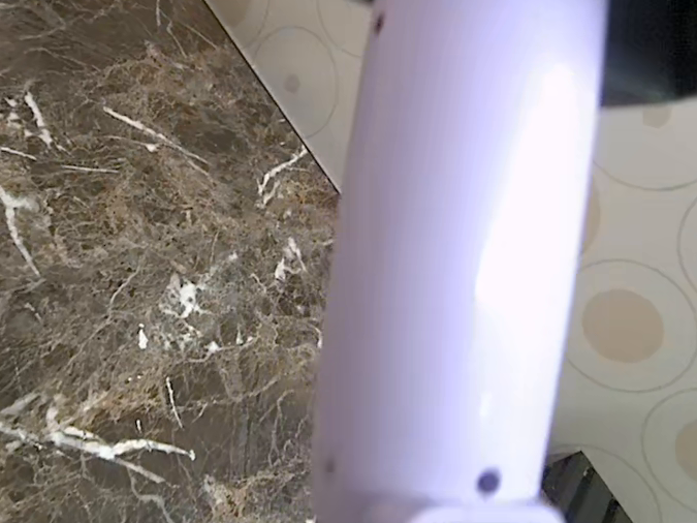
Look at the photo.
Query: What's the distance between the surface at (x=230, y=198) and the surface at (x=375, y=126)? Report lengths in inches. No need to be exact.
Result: About 16 in, straight-line.
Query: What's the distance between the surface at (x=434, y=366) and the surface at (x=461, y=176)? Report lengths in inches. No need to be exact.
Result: About 1 in, straight-line.
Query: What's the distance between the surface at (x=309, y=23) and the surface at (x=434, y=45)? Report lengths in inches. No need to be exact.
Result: About 23 in, straight-line.
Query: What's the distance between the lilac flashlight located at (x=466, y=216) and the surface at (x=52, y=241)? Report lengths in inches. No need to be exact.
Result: About 13 in, straight-line.
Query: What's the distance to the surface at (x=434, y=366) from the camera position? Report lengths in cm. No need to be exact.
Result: I'd estimate 9 cm.
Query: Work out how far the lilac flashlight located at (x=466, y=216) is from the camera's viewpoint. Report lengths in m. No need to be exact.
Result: Approximately 0.09 m.
